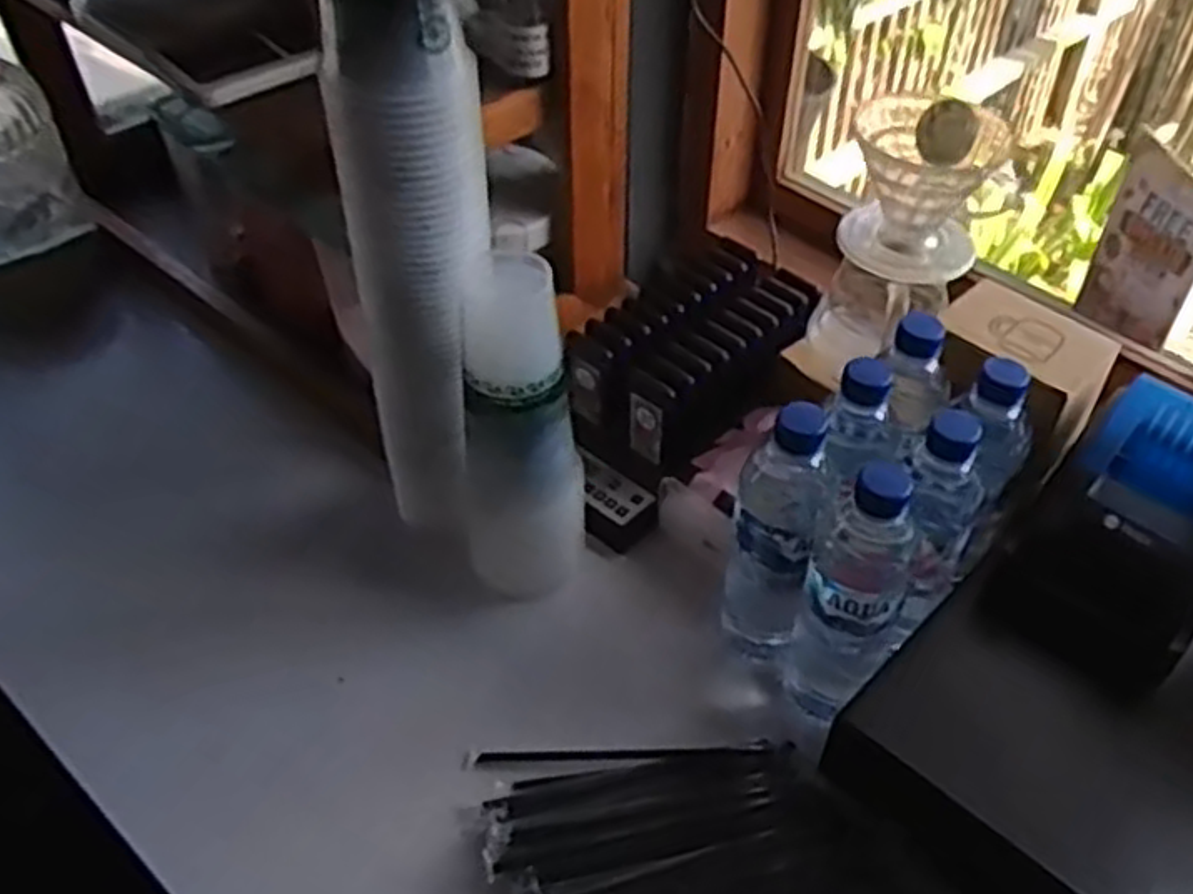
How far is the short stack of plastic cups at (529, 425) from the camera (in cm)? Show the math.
Edge pixels: (521, 255), (525, 601)
True size ≈ 24.2 cm
Apparent size = sqrt((525 - 521)^2 + (601 - 255)^2) = 346 px
Focal length ≈ 1030 px
Distance from the camera = focal length * true size / apparent size = 1030 * 24.2 / 346 = 72.0 cm
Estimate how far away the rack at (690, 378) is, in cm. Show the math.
Edge pixels: (794, 276), (588, 533)
True size ≈ 28.2 cm
Apparent size = sqrt((794 - 588)^2 + (533 - 276)^2) = 329 px
Distance from the camera = focal length * true size / apparent size = 1030 * 28.2 / 329 = 88.3 cm
